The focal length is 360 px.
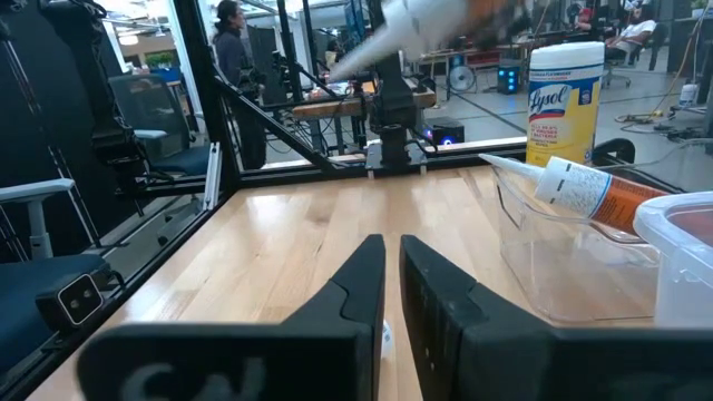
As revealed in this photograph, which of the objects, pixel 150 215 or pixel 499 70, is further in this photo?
pixel 499 70

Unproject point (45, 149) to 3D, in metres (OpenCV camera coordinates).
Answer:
(-2.083, -0.341, 2.390)

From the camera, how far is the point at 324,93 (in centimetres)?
216.9

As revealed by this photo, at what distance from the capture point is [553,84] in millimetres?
577

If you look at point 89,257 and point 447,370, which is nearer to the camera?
point 447,370

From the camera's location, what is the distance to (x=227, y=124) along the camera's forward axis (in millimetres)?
751

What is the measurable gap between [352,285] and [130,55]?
442.1 centimetres

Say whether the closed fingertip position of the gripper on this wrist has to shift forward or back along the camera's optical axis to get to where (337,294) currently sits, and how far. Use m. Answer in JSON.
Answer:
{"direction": "back", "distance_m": 0.040}

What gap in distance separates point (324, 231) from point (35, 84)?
2858 mm

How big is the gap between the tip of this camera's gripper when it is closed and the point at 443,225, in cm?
42.1

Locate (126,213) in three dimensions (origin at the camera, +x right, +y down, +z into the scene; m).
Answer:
(-1.945, 0.105, 3.029)

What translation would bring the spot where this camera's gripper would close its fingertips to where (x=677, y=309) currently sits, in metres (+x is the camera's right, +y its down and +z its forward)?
(0.136, 0.031, 0.054)

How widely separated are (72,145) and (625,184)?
3.226 m

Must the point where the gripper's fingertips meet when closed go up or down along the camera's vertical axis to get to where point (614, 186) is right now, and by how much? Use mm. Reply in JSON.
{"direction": "up", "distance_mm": 31}

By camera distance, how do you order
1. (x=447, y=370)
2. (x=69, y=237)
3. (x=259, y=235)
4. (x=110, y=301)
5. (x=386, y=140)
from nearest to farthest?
(x=447, y=370) < (x=110, y=301) < (x=259, y=235) < (x=386, y=140) < (x=69, y=237)

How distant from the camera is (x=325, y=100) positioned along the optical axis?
2.030 metres

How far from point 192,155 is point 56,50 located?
46.29 inches

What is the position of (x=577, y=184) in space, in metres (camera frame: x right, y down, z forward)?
(0.198, -0.015, 0.323)

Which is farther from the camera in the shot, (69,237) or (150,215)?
(150,215)

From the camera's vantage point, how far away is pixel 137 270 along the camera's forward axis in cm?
50.4

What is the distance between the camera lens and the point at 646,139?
10.598ft

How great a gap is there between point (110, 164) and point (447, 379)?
910 mm

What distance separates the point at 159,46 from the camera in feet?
11.930

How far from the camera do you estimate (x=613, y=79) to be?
4.145 metres

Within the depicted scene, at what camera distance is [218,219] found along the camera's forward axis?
2.122ft

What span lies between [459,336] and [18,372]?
1.485ft

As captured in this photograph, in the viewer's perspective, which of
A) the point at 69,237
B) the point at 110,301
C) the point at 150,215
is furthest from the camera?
the point at 150,215
